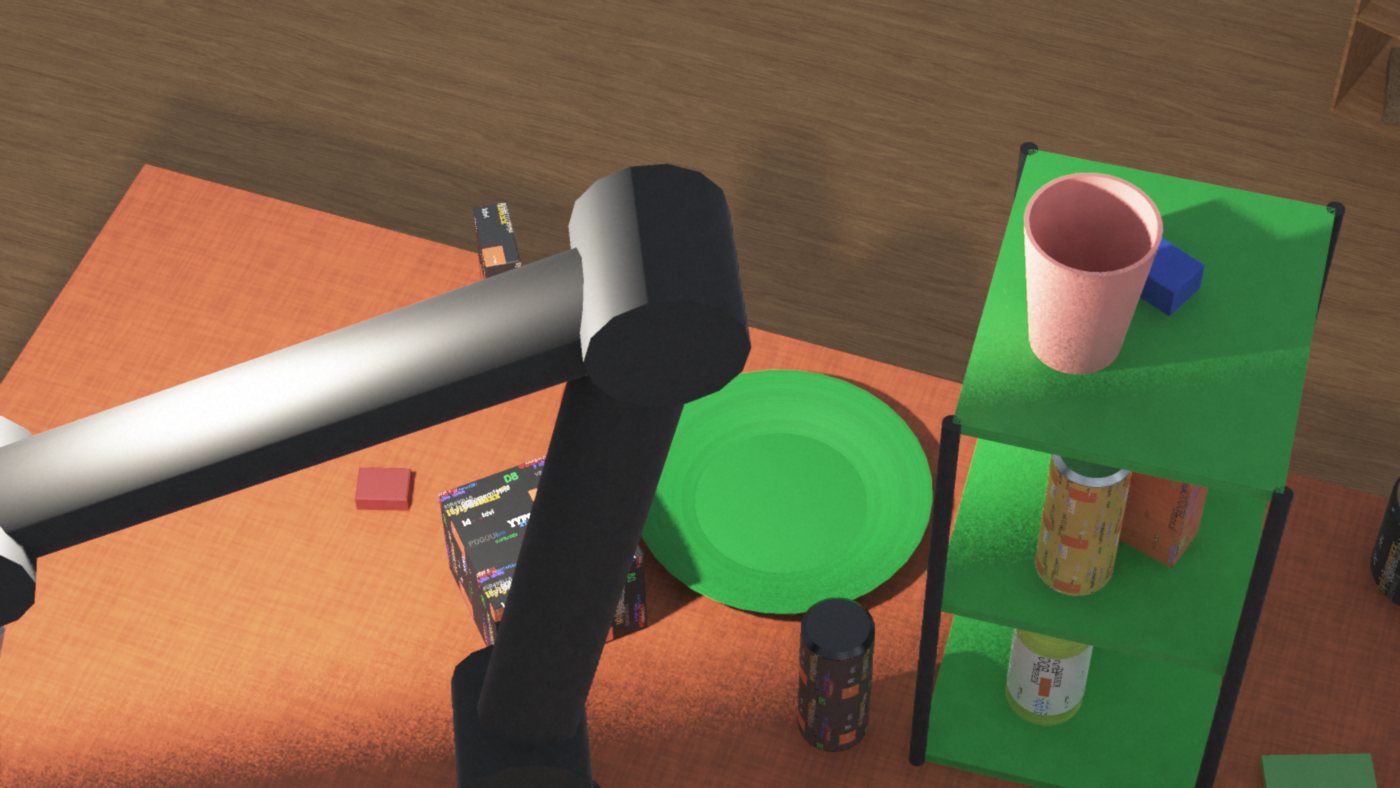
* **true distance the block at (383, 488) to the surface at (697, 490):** 0.25 m
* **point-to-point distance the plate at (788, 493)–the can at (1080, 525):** 0.42 m
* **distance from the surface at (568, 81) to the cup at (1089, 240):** 2.03 m
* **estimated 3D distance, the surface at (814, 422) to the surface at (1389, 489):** 1.27 m
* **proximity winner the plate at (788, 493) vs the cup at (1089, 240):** the cup
